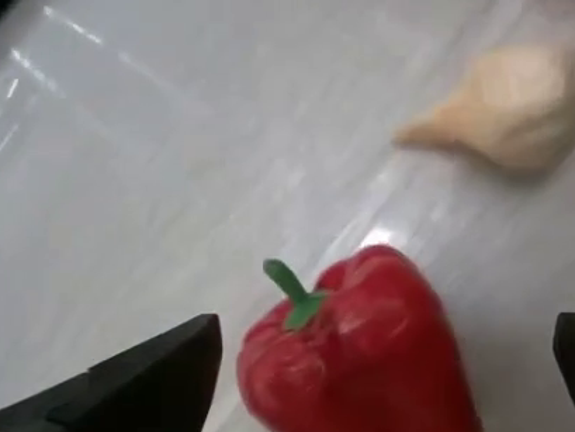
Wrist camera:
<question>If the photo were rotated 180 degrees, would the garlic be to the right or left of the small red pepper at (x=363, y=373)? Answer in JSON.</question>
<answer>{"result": "left"}</answer>
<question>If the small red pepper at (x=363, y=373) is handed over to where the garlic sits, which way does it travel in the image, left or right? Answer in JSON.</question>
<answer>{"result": "right"}</answer>
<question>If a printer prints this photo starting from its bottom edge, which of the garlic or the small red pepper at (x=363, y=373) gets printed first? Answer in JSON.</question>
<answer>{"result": "the small red pepper"}</answer>
